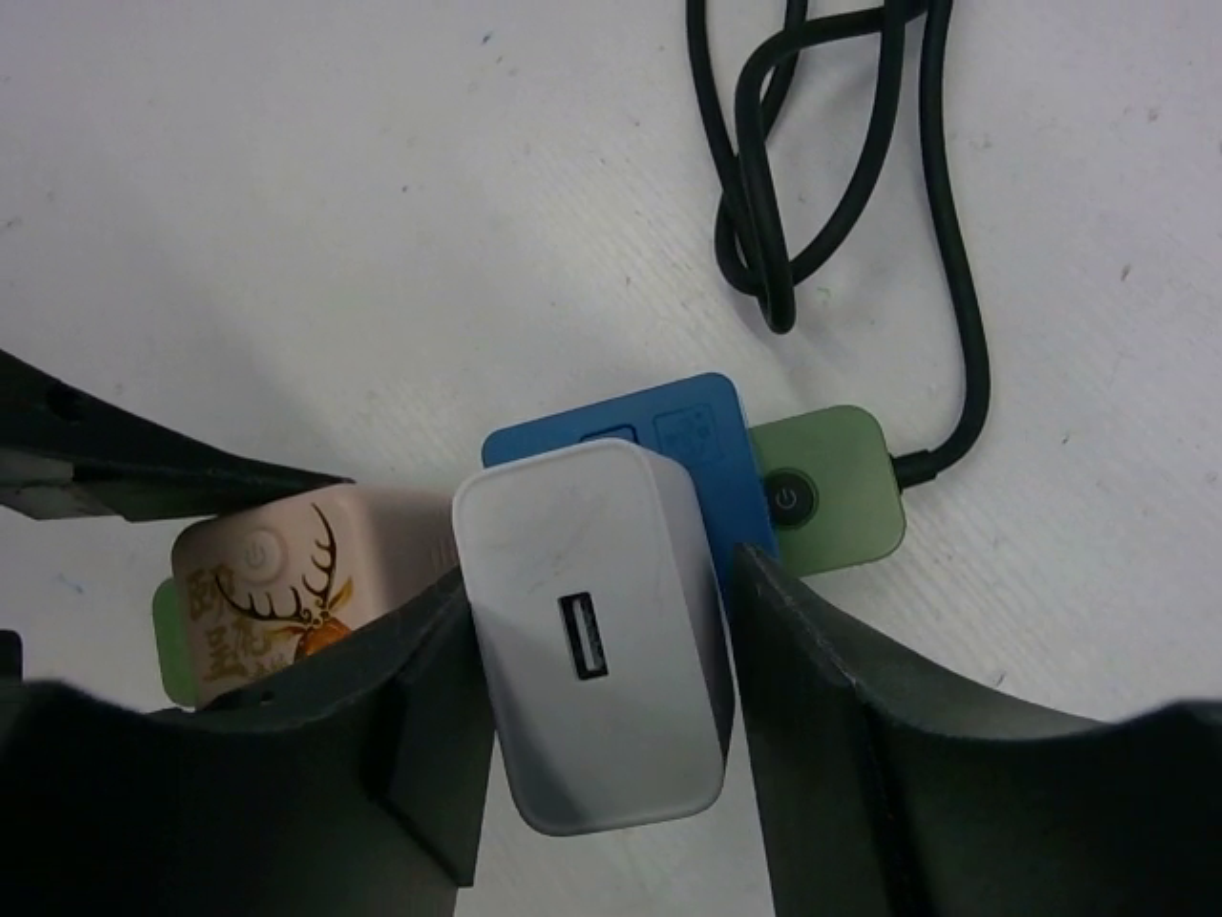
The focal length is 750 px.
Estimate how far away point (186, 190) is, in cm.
30.0
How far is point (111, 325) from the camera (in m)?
0.304
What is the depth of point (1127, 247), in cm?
22.7
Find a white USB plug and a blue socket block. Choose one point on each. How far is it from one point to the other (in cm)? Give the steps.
White USB plug: pixel (583, 545), depth ≈ 10.9 cm
Blue socket block: pixel (690, 421), depth ≈ 16.0 cm
Difference across the image ≈ 2.9 cm
Depth difference = 16.0 - 10.9 = 5.1 cm
Distance = √(difference across the image² + depth difference²) = √(2.9² + 5.1²) = 5.9 cm
